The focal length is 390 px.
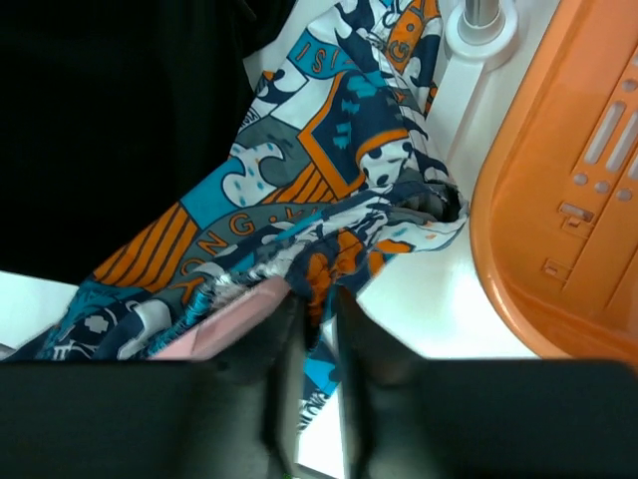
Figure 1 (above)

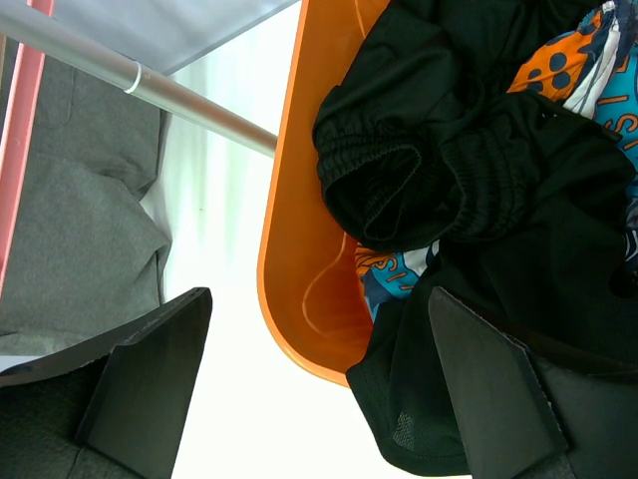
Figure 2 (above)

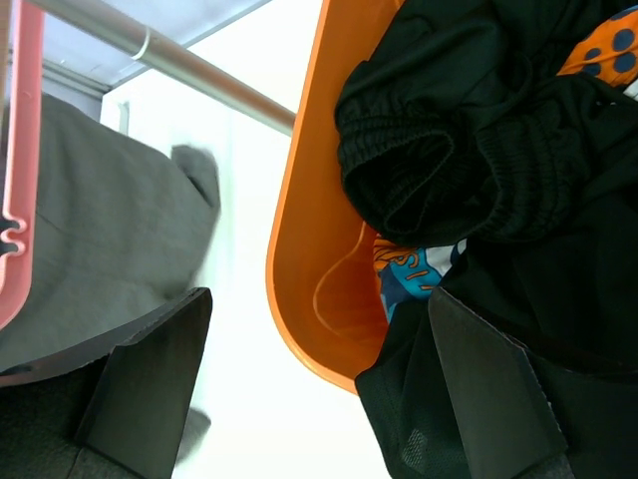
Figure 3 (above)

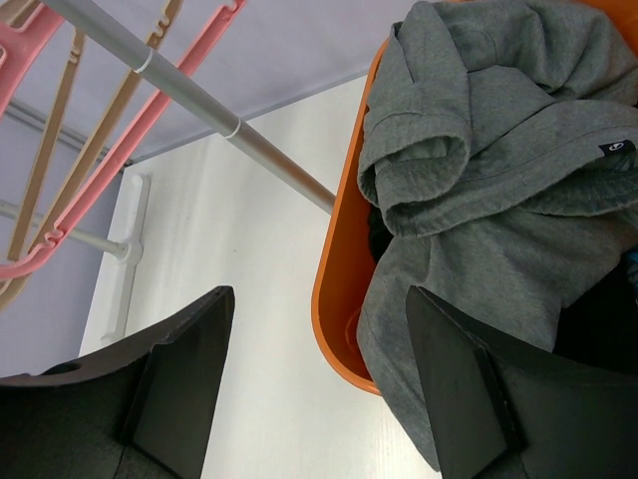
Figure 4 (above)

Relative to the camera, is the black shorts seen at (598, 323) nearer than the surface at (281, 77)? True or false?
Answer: True.
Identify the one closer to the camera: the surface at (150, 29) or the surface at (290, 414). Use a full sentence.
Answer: When the surface at (150, 29) and the surface at (290, 414) are compared by distance to the camera, the closer is the surface at (290, 414).
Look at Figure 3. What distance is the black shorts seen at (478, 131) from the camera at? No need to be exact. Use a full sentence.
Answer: The camera sees the black shorts seen at (478, 131) at a depth of 0.26 m.
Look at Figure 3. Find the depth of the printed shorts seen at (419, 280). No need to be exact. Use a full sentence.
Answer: The depth of the printed shorts seen at (419, 280) is 0.29 m.
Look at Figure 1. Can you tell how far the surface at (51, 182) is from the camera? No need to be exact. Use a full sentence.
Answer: The surface at (51, 182) has a depth from the camera of 0.26 m.
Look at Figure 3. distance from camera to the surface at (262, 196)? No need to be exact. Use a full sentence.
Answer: Relative to the camera, the surface at (262, 196) sits at a depth of 0.53 m.
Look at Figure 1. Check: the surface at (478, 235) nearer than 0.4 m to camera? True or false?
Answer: True.
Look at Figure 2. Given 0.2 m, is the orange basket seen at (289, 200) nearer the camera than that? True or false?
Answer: False.
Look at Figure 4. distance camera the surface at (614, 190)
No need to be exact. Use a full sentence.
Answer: The surface at (614, 190) lies at roughly 0.29 m from the camera.
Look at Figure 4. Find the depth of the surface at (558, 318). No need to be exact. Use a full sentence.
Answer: The camera is separated from the surface at (558, 318) by 0.27 m.
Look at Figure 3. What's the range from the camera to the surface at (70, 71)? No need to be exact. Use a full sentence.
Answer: Measured from the camera, the surface at (70, 71) is 0.80 m away.
